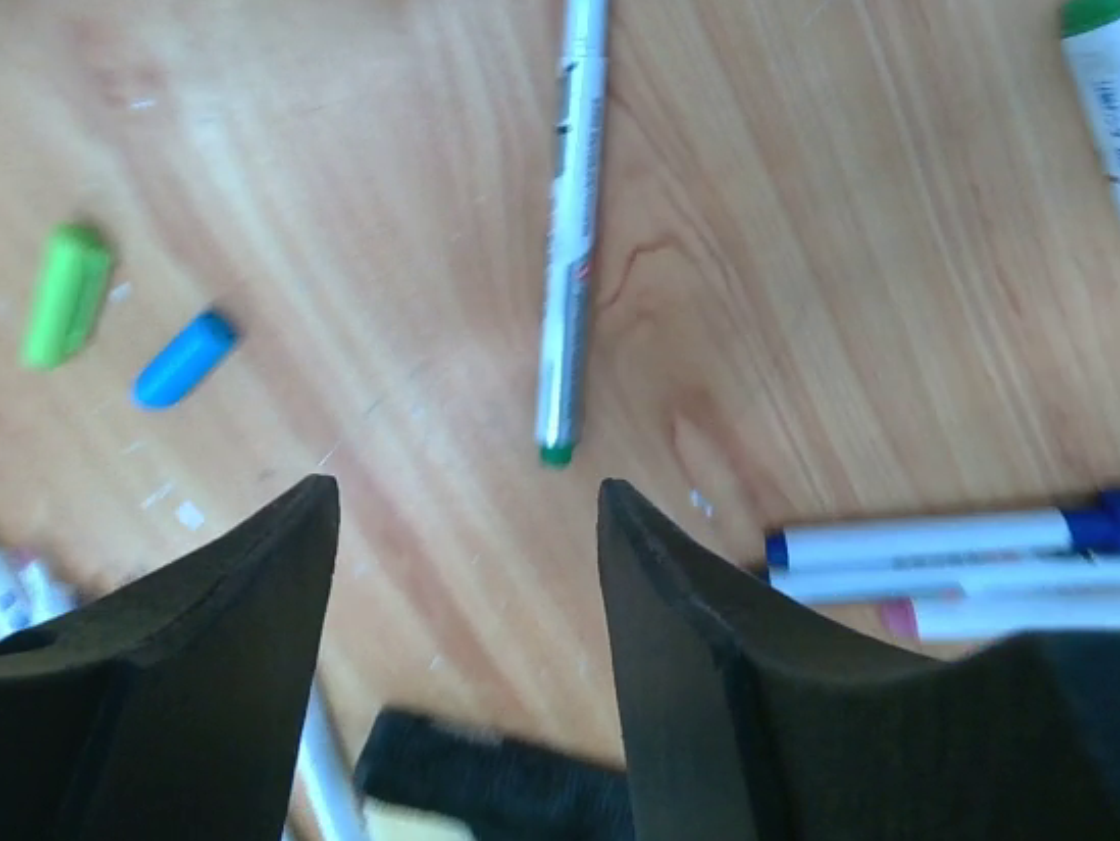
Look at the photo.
[INFO] real length of the green pen cap at pixel (x=78, y=258): 4 cm
[INFO] estimated 3D distance, the green pen cap at pixel (x=78, y=258) to the slim white marker barrel at pixel (x=884, y=541): 22 cm
[INFO] camera range to the green pen cap at pixel (x=78, y=258): 21 cm
